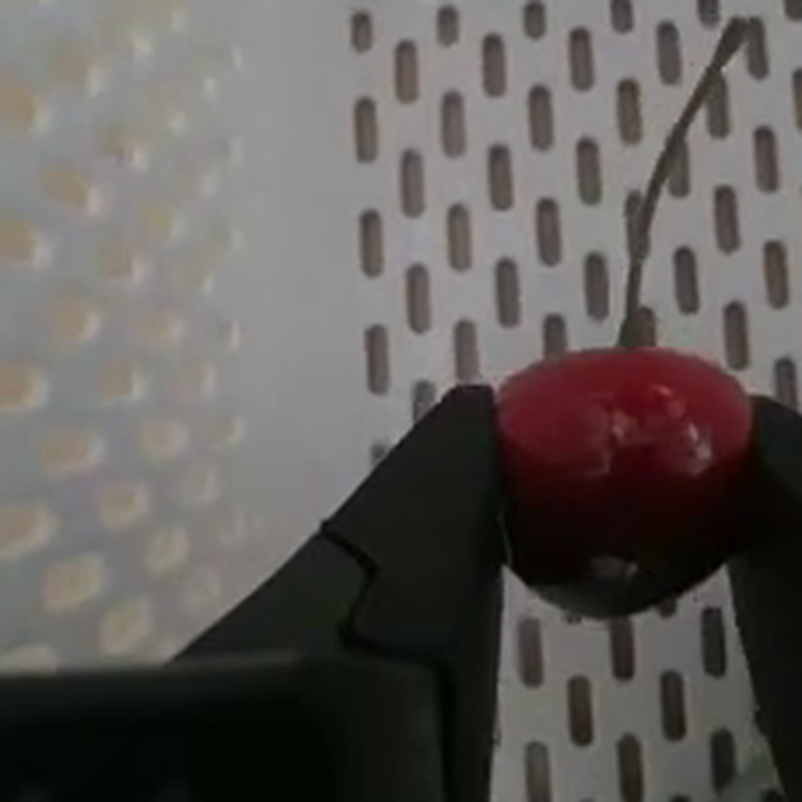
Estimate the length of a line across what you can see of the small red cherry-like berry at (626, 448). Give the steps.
Physical span ≈ 2.2 cm
Endpoints: (617, 347), (642, 609)
Span in the image = √((642 - 617)² + (609 - 347)²) = 263 px
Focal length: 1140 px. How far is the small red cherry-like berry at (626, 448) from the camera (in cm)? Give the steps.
Depth = focal length × physical span / span in the image = 1140 × 2.2 / 263 = 9.5 cm
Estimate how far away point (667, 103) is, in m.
0.143
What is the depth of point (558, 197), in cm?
14.2
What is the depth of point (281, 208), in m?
0.141
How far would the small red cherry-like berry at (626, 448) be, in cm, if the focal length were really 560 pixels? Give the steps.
Depth = focal length × physical span / span in the image = 560 × 2.2 / 263 = 4.7 cm
